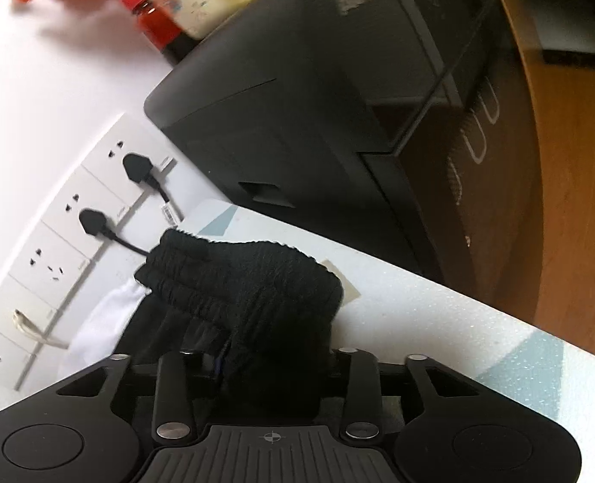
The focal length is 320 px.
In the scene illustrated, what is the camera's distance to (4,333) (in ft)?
0.949

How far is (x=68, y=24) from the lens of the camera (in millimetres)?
263

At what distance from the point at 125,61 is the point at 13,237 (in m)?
0.270

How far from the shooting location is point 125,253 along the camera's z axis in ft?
1.251

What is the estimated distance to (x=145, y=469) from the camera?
4.0 centimetres

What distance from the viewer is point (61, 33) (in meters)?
0.262

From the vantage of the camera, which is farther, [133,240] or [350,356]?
[133,240]

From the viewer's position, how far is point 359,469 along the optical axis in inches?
1.75

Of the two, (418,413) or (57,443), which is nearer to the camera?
(57,443)

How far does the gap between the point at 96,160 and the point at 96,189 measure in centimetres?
3.8

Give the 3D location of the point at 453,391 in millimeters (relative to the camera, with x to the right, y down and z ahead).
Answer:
(42, 38, 70)

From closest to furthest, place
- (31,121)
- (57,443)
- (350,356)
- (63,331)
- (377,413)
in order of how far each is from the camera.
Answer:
1. (57,443)
2. (377,413)
3. (350,356)
4. (31,121)
5. (63,331)

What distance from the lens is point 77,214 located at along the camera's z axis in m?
0.336

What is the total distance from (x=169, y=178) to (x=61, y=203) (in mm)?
149

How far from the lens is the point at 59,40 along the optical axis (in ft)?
0.863

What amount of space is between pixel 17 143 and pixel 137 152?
0.168 meters

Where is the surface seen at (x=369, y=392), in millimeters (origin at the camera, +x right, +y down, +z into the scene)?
(18, 36, 71)
